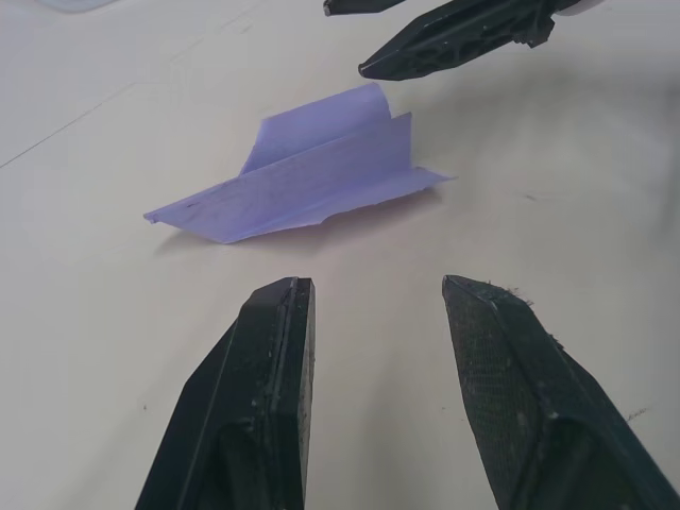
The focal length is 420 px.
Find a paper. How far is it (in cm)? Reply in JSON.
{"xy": [332, 156], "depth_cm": 21.5}
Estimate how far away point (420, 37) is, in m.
0.174
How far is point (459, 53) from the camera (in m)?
0.182
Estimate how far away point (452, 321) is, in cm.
9.6
